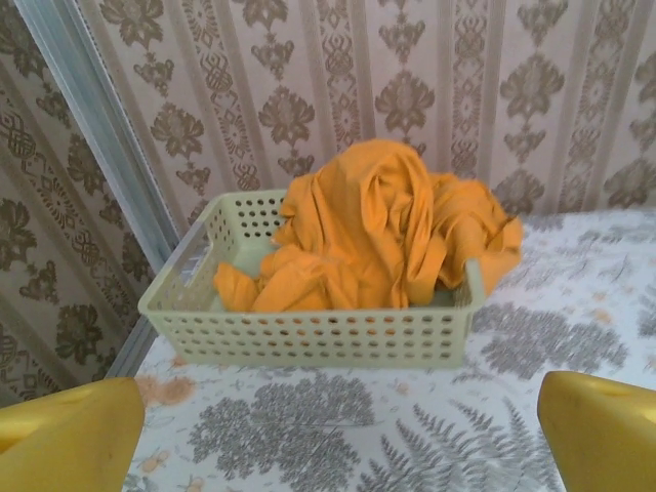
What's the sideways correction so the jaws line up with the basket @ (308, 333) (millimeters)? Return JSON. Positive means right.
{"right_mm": -22}
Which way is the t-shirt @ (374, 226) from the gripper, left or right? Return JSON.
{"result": "right"}
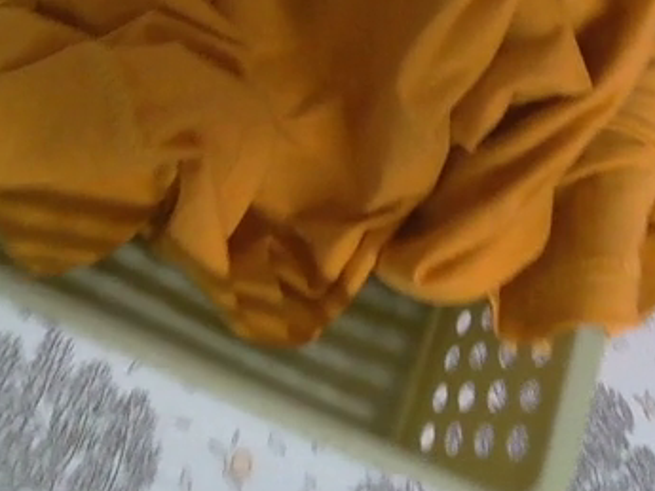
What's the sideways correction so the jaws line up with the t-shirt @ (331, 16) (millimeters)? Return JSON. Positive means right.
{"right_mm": 8}
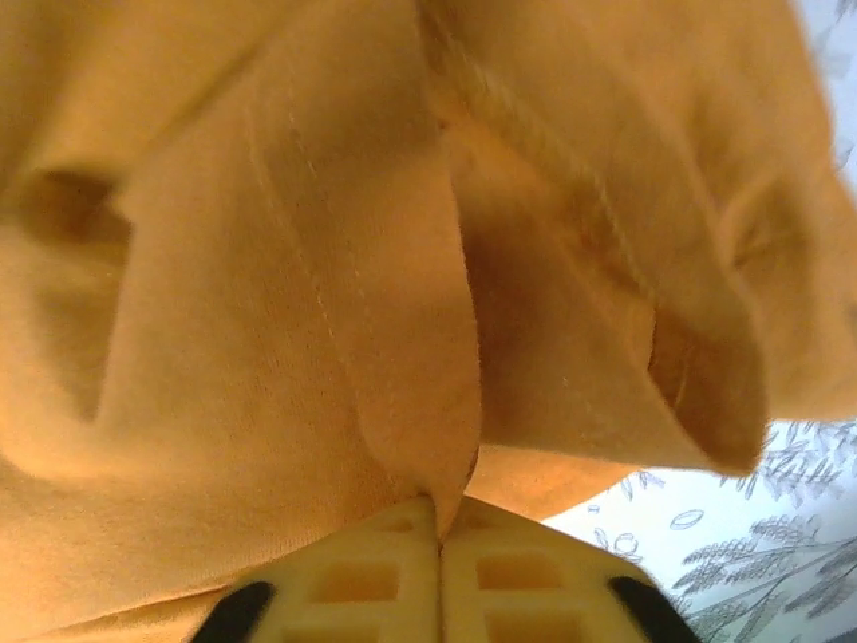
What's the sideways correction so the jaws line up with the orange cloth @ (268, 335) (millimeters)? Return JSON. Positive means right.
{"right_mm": -33}
